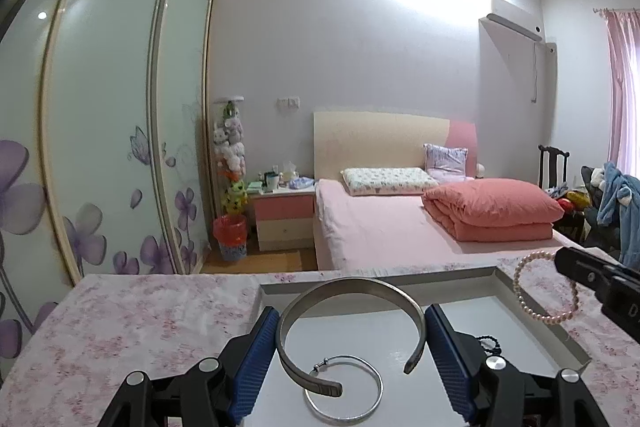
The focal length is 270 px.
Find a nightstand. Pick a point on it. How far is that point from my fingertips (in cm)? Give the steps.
Where the fingertips would meet: at (351, 311), depth ≈ 13.1 cm
Nightstand: at (283, 211), depth ≈ 191.9 cm
Forward = object depth - fingertip depth = 191.9 - 13.1 = 178.8 cm
Right of the fingertips ≈ -49.7 cm
Down from the fingertips ≈ -24.4 cm
Total distance = √(forward² + right² + down²) = √(178.8² + (-49.7)² + (-24.4)²) = 187.2 cm
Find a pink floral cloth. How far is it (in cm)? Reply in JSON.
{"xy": [158, 325], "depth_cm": 26.5}
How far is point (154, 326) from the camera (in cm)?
26.1
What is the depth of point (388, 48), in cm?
186.6
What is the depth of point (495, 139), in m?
2.35
